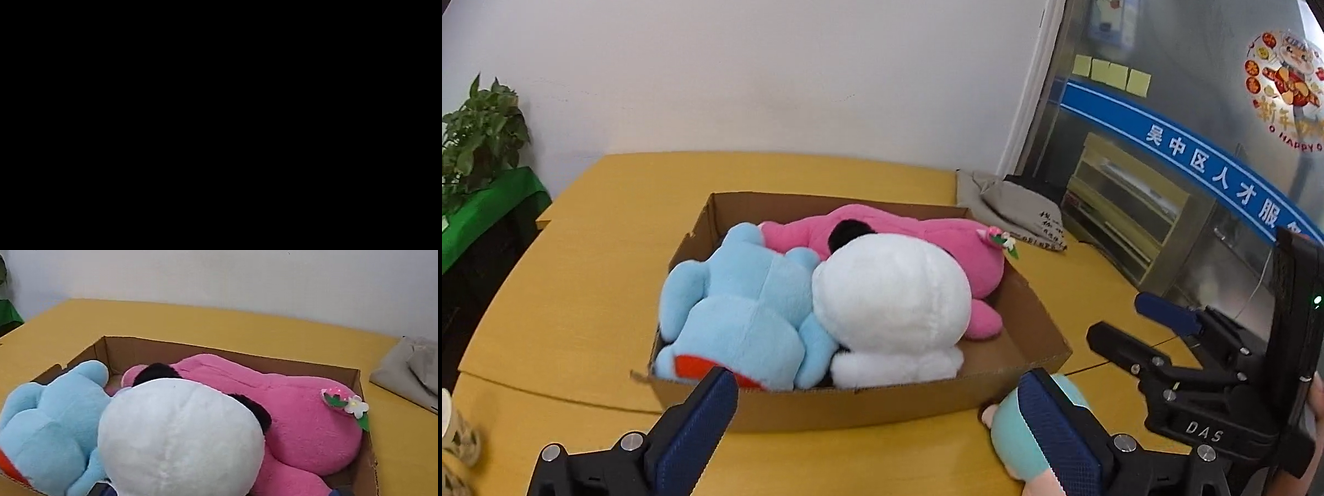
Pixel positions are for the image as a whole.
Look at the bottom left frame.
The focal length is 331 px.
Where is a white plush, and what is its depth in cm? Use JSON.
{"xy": [177, 445], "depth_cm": 26.4}
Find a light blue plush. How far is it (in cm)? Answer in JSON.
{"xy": [48, 429], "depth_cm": 31.5}
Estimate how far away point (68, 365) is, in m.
0.47
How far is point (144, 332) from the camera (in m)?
0.79
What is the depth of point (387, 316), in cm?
85.1
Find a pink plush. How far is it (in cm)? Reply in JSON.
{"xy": [300, 419], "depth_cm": 35.9}
